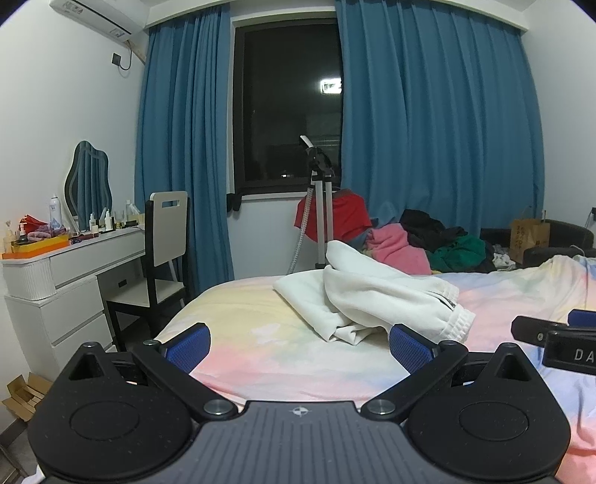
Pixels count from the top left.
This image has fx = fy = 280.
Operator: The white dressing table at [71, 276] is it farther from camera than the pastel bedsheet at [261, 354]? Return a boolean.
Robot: True
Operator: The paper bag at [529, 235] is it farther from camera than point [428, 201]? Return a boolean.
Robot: False
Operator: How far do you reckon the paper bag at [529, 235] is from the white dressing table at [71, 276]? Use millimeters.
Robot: 2430 millimeters
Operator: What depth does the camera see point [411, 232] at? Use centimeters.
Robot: 154.8 centimeters
